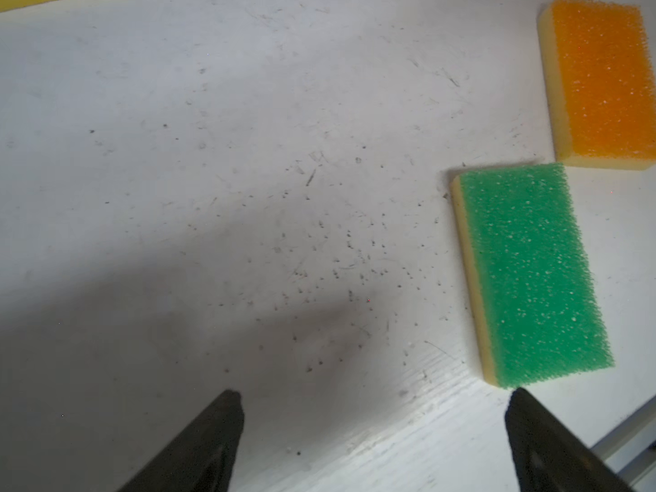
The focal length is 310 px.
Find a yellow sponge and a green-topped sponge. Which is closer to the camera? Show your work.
Yellow sponge: pixel (601, 88), depth ≈ 20.7 cm
Green-topped sponge: pixel (541, 333), depth ≈ 16.6 cm
Comparison: 16.6 < 20.7
Closer to the camera: green-topped sponge
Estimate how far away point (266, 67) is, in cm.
20.1
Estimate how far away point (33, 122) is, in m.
0.17
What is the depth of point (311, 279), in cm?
17.7
